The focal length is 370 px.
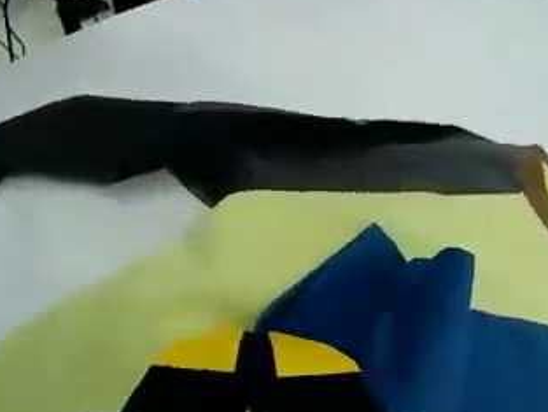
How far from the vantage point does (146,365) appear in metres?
0.124

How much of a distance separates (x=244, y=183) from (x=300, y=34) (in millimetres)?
213

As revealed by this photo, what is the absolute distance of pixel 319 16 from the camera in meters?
0.343

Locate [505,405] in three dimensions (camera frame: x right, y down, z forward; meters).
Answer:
(0.092, 0.082, 0.110)

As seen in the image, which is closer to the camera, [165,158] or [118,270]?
[118,270]

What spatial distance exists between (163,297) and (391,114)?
0.180 meters

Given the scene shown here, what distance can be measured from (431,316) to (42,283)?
0.167 metres

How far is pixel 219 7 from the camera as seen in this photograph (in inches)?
14.16

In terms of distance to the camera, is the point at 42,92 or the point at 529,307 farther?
the point at 42,92

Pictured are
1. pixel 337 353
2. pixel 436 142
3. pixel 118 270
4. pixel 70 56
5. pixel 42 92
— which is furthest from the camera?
pixel 70 56

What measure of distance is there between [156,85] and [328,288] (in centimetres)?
19.9

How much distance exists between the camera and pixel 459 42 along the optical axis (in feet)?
1.038

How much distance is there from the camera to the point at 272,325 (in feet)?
0.424

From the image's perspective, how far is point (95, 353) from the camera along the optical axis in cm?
12.5

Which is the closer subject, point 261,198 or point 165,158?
point 261,198

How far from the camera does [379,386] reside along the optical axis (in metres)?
0.116

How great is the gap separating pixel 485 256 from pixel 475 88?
168 mm

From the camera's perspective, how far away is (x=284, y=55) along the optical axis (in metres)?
0.284

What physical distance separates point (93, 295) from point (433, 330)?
0.134 metres

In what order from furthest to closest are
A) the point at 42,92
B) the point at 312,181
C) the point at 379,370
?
1. the point at 42,92
2. the point at 312,181
3. the point at 379,370

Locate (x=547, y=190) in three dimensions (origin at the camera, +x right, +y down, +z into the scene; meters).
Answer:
(0.165, -0.004, 0.179)

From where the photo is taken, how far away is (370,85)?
25.5 centimetres

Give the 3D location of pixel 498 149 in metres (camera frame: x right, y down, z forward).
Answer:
(0.140, -0.031, 0.199)
